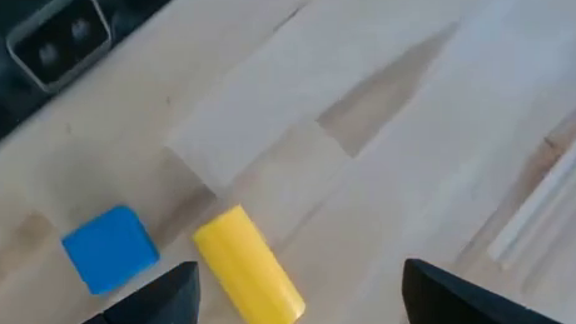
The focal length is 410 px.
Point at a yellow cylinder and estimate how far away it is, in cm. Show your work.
Location: (261, 289)
Edge pixels: (224, 290), (274, 257)
Apparent span = √((274 - 224)² + (290 - 257)²) = 60 px
True span ≈ 2.8 cm
Depth = focal length · true span / apparent span = 410 · 2.8 / 60 = 19.1 cm
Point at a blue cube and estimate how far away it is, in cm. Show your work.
Location: (110, 248)
Edge pixels: (78, 269), (144, 230)
Apparent span = √((144 - 78)² + (269 - 230)²) = 77 px
True span ≈ 3.3 cm
Depth = focal length · true span / apparent span = 410 · 3.3 / 77 = 17.6 cm
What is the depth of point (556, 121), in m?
0.257
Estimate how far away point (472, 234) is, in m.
0.240
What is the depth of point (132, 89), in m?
0.217
